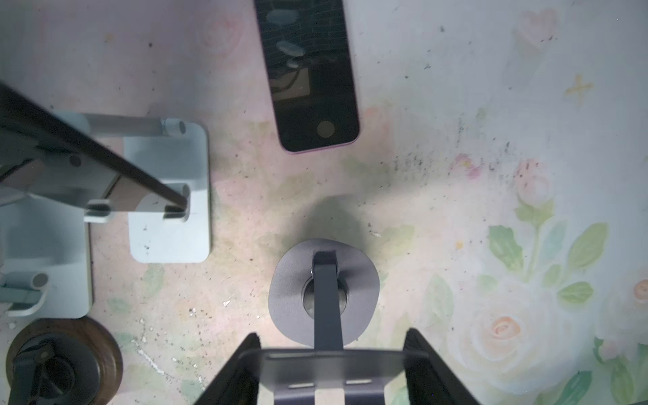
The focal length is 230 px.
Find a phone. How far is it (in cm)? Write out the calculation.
Location: (302, 28)
Opposite edges: (268, 77), (351, 64)
Apparent size = sqrt((351 - 268)^2 + (77 - 64)^2) = 84 px
Real size ≈ 7.0 cm
Distance from the camera = focal length * real size / apparent size = 230 * 7.0 / 84 = 19.2 cm
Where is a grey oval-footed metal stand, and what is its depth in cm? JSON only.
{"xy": [293, 372], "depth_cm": 7.4}
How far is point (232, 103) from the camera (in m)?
0.20
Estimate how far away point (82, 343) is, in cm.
19.8
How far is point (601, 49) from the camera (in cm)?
21.0
